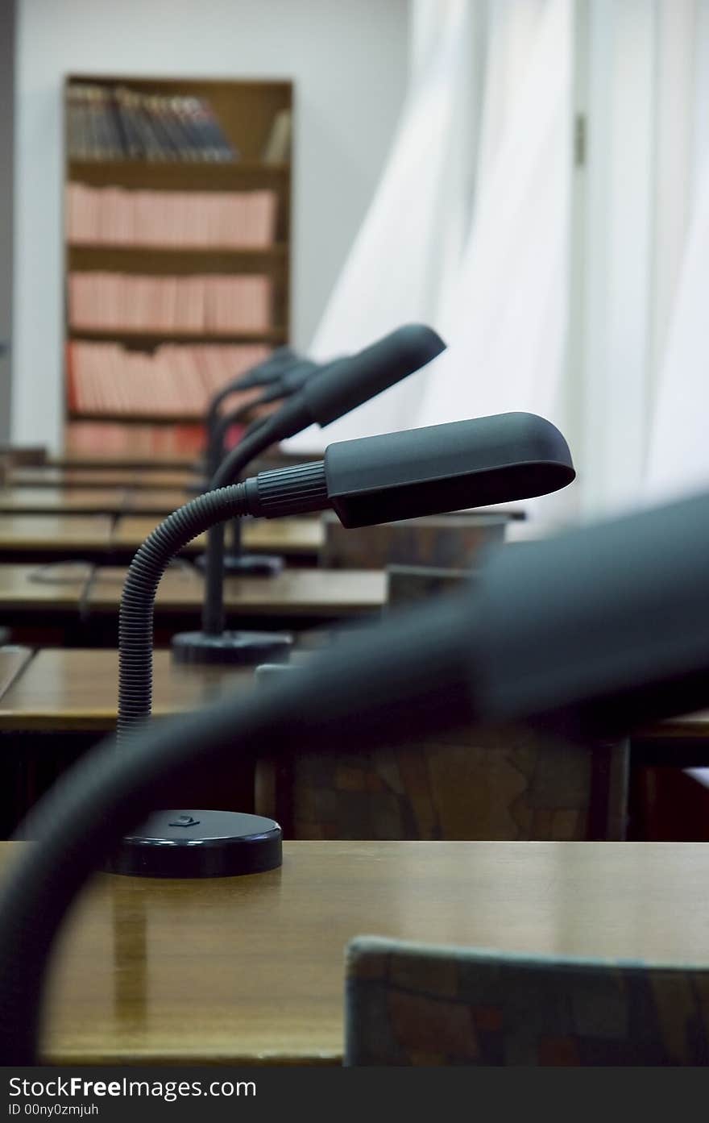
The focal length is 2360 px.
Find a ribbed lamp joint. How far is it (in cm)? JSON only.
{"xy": [288, 491], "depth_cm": 220.0}
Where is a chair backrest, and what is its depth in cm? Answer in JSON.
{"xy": [458, 789], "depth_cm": 284.9}
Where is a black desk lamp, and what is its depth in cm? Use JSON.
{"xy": [357, 505], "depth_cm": 207.7}
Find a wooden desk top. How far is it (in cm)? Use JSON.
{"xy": [254, 591], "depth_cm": 420.8}
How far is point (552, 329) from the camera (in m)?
6.070
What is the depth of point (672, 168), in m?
5.626
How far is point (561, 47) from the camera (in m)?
6.197
